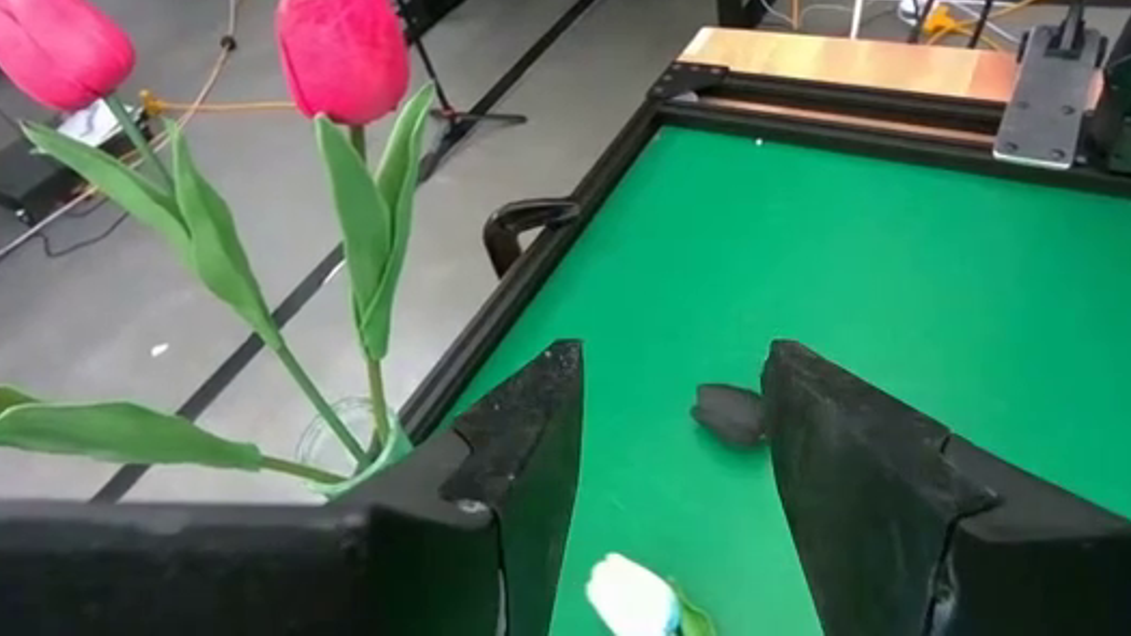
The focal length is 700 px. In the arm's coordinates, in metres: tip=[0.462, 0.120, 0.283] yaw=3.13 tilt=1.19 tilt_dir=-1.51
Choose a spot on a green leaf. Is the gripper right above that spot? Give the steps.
Green leaf: at (121, 432)
Going straight down, the gripper lands: below the picture
Error right in the picture ≈ -0.171 m
Error up in the picture ≈ 0.051 m
Picture right, in the arm's axes = (cos(yaw), sin(yaw)) = (cos(3.13), sin(3.13)) = (-1.000, 0.012)
Picture up, in the arm's axes = (-sin(yaw), cos(yaw)) = (-0.012, -1.000)
Move = error right * picture right + error up * picture up = -0.171 * (-1.000, 0.012) + 0.051 * (-0.012, -1.000) = (0.170, -0.053) m
Goal = tip + move = (0.462, 0.120) + (0.170, -0.053) = (0.632, 0.067) m
Length of the move = sqrt(0.170^2 + (-0.053)^2) = 0.178 m
Lined up (within 0.02 m)? 0.178 >= 0.02, so no
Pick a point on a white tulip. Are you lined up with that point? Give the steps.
White tulip: at (632, 596)
Going straight down, the gripper lands: below the picture
Error right in the picture ≈ -0.046 m
Error up in the picture ≈ 0.073 m
Picture right, in the arm's axes = (cos(yaw), sin(yaw)) = (cos(3.13), sin(3.13)) = (-1.000, 0.012)
Picture up, in the arm's axes = (-sin(yaw), cos(yaw)) = (-0.012, -1.000)
Move = error right * picture right + error up * picture up = -0.046 * (-1.000, 0.012) + 0.073 * (-0.012, -1.000) = (0.045, -0.074) m
Goal = tip + move = (0.462, 0.120) + (0.045, -0.074) = (0.507, 0.046) m
Length of the move = sqrt(0.045^2 + (-0.074)^2) = 0.087 m
Lined up (within 0.02 m)? 0.087 >= 0.02, so no
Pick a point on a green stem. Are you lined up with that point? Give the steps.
Green stem: at (110, 100)
Going straight down, the gripper lands: below the picture
Error right in the picture ≈ -0.195 m
Error up in the picture ≈ 0.159 m
Picture right, in the arm's axes = (cos(yaw), sin(yaw)) = (cos(3.13), sin(3.13)) = (-1.000, 0.012)
Picture up, in the arm's axes = (-sin(yaw), cos(yaw)) = (-0.012, -1.000)
Move = error right * picture right + error up * picture up = -0.195 * (-1.000, 0.012) + 0.159 * (-0.012, -1.000) = (0.193, -0.161) m
Goal = tip + move = (0.462, 0.120) + (0.193, -0.161) = (0.655, -0.041) m
Length of the move = sqrt(0.193^2 + (-0.161)^2) = 0.251 m
Lined up (within 0.02 m)? 0.251 >= 0.02, so no
